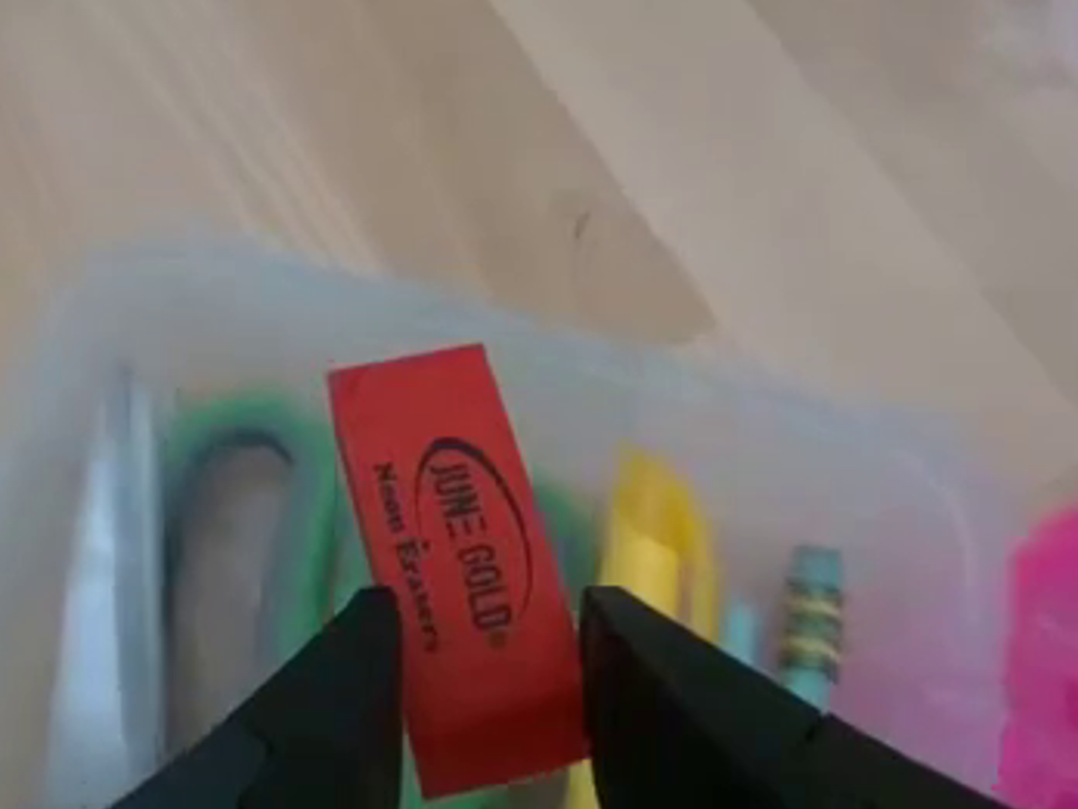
[INFO] required jaw opening for the red eraser (millimeters): 18
[INFO] the yellow pen vs the red eraser nearer: red eraser
[INFO] the red eraser length (millimeters): 49
[INFO] the pencil distance to camera (millimeters): 144
[INFO] estimated 3D distance, the pencil @ (816, 621) to the red eraser @ (447, 525) (millimeters): 65
